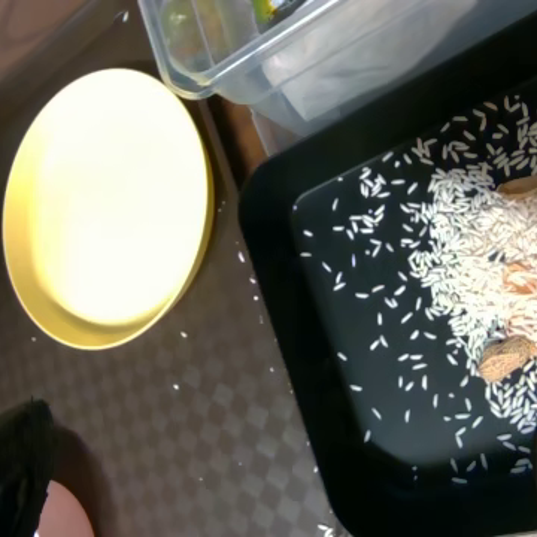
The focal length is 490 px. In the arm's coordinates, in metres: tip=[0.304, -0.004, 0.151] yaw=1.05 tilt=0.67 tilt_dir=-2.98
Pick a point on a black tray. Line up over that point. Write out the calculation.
Black tray: at (397, 497)
Going straight down, the gripper lands at: (433, 362)
Error right in the image ≈ -0.018 m
Error up in the image ≈ -0.067 m
Image right, in the arm's axes = (cos(yaw), sin(yaw)) = (cos(1.05), sin(1.05)) = (0.498, 0.867)
Image up, in the arm's axes = (-sin(yaw), cos(yaw)) = (-0.867, 0.498)
Move = error right × image right + error up × image up = -0.018 × (0.498, 0.867) + (-0.067) × (-0.867, 0.498) = (0.049, -0.049) m
Target = tip + move = (0.304, -0.004) + (0.049, -0.049) = (0.353, -0.053) m
Distance to move = √(0.049² + (-0.049)²) = 0.069 m
Lined up to begin with (within 0.02 m)? 0.069 ≥ 0.02, so no
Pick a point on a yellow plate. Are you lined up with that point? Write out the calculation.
Yellow plate: at (108, 199)
Going straight down, the gripper lands at: (433, 362)
Error right in the image ≈ -0.214 m
Error up in the image ≈ 0.099 m
Image right, in the arm's axes = (cos(yaw), sin(yaw)) = (cos(1.05), sin(1.05)) = (0.498, 0.867)
Image up, in the arm's axes = (-sin(yaw), cos(yaw)) = (-0.867, 0.498)
Move = error right × image right + error up × image up = -0.214 × (0.498, 0.867) + 0.099 × (-0.867, 0.498) = (-0.192, -0.136) m
Target = tip + move = (0.304, -0.004) + (-0.192, -0.136) = (0.112, -0.140) m
Distance to move = √((-0.192)² + (-0.136)²) = 0.235 m
Lined up (within 0.02 m)? 0.235 ≥ 0.02, so no
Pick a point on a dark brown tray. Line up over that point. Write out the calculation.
Dark brown tray: at (188, 457)
Going straight down, the gripper lands at: (433, 362)
Error right in the image ≈ -0.146 m
Error up in the image ≈ -0.067 m
Image right, in the arm's axes = (cos(yaw), sin(yaw)) = (cos(1.05), sin(1.05)) = (0.498, 0.867)
Image up, in the arm's axes = (-sin(yaw), cos(yaw)) = (-0.867, 0.498)
Move = error right × image right + error up × image up = -0.146 × (0.498, 0.867) + (-0.067) × (-0.867, 0.498) = (-0.015, -0.160) m
Target = tip + move = (0.304, -0.004) + (-0.015, -0.160) = (0.289, -0.164) m
Distance to move = √((-0.015)² + (-0.160)²) = 0.161 m
Lined up to begin with (within 0.02 m)? 0.161 ≥ 0.02, so no
